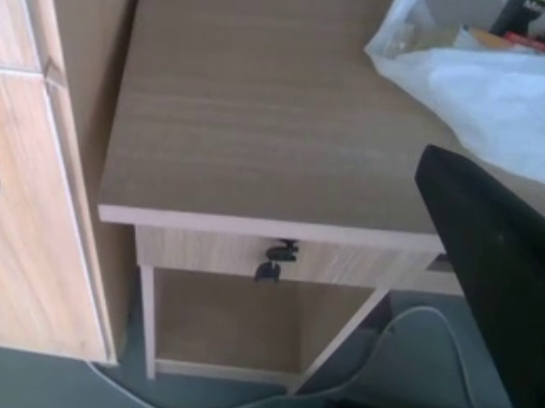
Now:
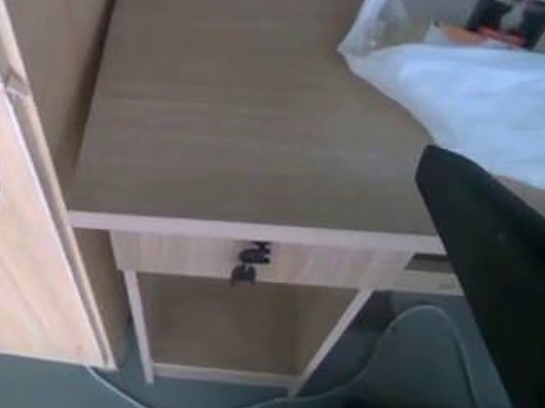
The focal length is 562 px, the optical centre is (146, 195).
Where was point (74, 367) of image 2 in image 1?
[75, 362]
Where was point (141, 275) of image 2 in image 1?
[158, 270]
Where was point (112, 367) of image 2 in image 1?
[114, 362]
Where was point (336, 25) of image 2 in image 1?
[362, 26]
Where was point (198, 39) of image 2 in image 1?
[223, 35]
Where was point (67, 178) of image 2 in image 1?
[95, 171]
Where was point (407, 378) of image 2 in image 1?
[404, 378]
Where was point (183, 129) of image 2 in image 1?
[211, 126]
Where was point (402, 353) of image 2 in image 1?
[399, 353]
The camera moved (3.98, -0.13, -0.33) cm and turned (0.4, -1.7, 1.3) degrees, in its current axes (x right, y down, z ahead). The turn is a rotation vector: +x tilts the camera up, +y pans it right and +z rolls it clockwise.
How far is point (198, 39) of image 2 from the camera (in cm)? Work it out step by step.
In image 1: (223, 35)
Lens distortion: small
Without the rotation = (223, 35) rotated by (-0.4, 1.7, -1.3) degrees = (236, 37)
Disparity in x = 236 − 198 = 38 px
Pixels from centre = 236 − 146 = 90 px
Depth = (focal length × move right − pixels from centre × move ahead) / disparity = (562 × 3.98 − 90 × (-0.33)) / 38 = (2236.76 − (-29.7)) / 38 = 2266.46 / 38 = 59.6 cm
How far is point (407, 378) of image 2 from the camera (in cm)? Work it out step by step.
In image 1: (404, 378)
Lens distortion: small
Without the rotation = (404, 378) rotated by (-0.4, 1.7, -1.3) degrees = (429, 379)
Disparity in x = 429 − 407 = 22 px
Pixels from centre = 429 − 146 = 283 px
Depth = (focal length × move right − pixels from centre × move ahead) / disparity = (562 × 3.98 − 283 × (-0.33)) / 22 = (2236.76 − (-93.39)) / 22 = 2330.15 / 22 = 105.9 cm
